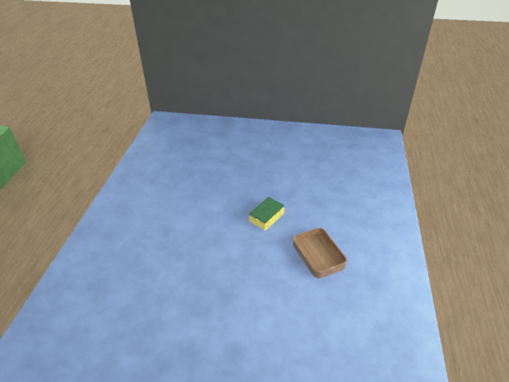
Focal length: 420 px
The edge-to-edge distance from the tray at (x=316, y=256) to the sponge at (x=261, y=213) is 84 mm.
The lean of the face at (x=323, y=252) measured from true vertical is 90 degrees.
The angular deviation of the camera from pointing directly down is 49 degrees.
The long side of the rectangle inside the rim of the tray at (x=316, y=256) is 124 mm.
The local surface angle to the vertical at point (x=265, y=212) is 90 degrees.
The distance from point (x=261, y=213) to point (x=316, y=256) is 188 mm.
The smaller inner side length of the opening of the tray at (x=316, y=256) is 84 mm.
